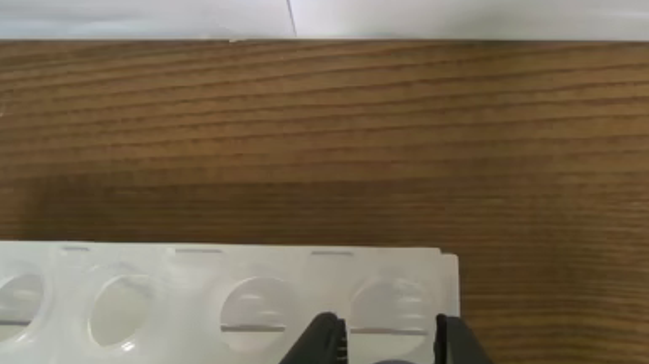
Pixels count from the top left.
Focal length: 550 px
Prompt: Which sits closer to the camera, the point at (319,310) or the point at (375,80), in this frame? Tell me briefly.
Response: Pretty sure it's the point at (319,310).

Prompt: Could you estimate how far the point at (617,194) is from the camera? A rough figure will do. Tell me briefly.
Response: The camera is 22 cm from the point at (617,194).

Prompt: Say whether the point at (108,196) is located less than 17 cm from the camera that shot this.
Response: Nope.

Prompt: How far does the camera sit from the point at (344,112)? A rough figure will do. Tell me briefly.
Response: It's roughly 26 cm from the lens.

